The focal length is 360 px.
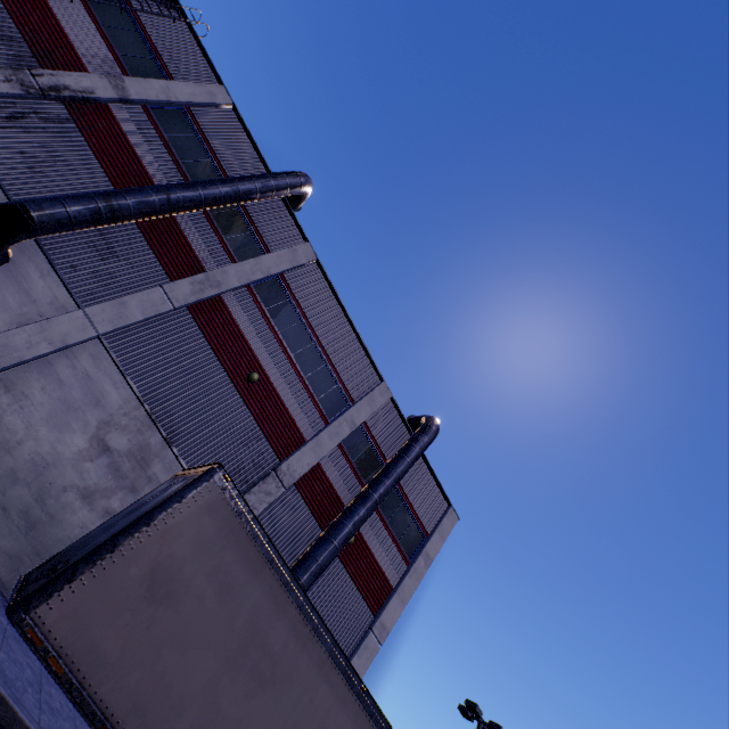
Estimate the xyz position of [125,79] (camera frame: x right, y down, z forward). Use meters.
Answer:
(-9.23, -11.03, 14.09)

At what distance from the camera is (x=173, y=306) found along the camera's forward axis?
13.2m

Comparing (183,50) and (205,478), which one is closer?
(205,478)

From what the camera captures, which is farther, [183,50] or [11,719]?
[183,50]

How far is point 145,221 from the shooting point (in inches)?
531

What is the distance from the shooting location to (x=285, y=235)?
1753 cm

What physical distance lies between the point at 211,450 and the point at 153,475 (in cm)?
193

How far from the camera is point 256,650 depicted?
5680mm

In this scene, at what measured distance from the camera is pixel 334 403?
1719 cm

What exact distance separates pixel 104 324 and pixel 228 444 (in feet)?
18.7

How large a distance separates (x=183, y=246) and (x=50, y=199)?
4386 mm

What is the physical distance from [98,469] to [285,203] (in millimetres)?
13690

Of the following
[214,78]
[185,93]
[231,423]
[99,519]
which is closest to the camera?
[99,519]

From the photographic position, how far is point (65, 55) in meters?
13.1

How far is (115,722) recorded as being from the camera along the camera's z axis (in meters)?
4.51

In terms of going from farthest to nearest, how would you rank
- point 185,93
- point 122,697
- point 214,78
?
point 214,78 → point 185,93 → point 122,697

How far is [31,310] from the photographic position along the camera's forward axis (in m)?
10.8

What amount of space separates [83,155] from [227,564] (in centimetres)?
1468

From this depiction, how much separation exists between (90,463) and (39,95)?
12.2 meters

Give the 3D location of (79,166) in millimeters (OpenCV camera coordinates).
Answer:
(-9804, -6790, 12523)

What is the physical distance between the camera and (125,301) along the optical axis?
12273mm

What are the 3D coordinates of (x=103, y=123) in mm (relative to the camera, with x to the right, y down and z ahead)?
(-9587, -8835, 13367)

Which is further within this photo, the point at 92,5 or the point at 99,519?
the point at 92,5
